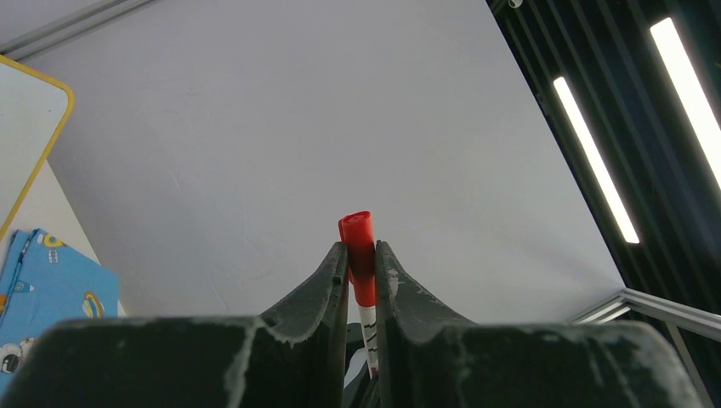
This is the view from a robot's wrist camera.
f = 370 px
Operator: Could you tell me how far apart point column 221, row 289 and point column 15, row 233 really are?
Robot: 338 millimetres
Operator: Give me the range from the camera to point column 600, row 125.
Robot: 2215 millimetres
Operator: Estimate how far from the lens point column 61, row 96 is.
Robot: 379 millimetres
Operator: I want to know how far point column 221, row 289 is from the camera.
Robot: 757 millimetres
